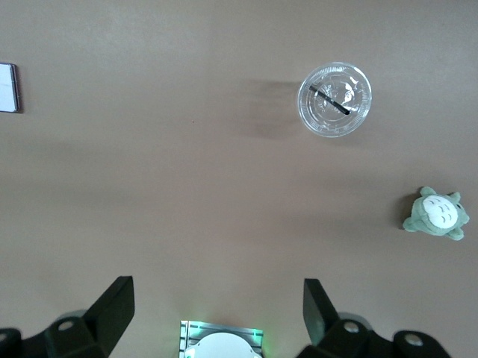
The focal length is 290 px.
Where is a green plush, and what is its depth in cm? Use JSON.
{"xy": [438, 215], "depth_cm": 50.8}
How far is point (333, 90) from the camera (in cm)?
38.5
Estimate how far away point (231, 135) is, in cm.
54.9
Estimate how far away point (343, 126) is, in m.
0.394
